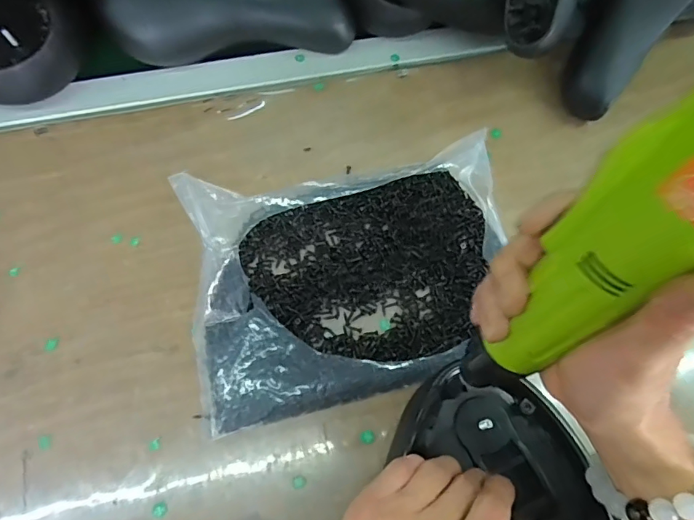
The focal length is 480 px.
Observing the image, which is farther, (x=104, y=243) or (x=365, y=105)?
(x=365, y=105)

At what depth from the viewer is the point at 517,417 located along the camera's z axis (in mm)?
347

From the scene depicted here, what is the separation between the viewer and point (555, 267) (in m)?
0.195

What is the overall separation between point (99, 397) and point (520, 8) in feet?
1.590

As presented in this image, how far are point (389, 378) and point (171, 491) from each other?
0.189 metres

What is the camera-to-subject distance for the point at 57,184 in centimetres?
45.8

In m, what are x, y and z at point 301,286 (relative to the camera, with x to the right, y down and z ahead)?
(-0.039, 0.023, 0.417)

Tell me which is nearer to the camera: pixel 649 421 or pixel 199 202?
pixel 649 421

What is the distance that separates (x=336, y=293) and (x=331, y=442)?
0.399 feet

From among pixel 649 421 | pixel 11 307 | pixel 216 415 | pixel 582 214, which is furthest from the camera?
pixel 11 307

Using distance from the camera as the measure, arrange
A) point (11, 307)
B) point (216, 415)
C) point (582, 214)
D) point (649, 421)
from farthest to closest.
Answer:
point (11, 307) → point (216, 415) → point (649, 421) → point (582, 214)

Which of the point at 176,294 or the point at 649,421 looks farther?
the point at 176,294

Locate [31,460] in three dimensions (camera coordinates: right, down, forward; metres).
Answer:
(-0.249, 0.159, 0.384)

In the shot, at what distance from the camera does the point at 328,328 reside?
0.411 m

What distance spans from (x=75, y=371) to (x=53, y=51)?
288 millimetres

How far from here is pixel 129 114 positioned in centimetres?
47.8

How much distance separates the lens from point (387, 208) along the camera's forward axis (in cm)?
44.0

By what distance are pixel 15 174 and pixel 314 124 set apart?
0.934 ft

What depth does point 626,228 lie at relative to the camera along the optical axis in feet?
0.537

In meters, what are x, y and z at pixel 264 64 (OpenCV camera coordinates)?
(-0.086, -0.205, 0.506)

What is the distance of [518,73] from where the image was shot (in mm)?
499

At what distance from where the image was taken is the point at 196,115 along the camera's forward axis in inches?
18.81

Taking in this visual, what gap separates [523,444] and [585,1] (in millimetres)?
399
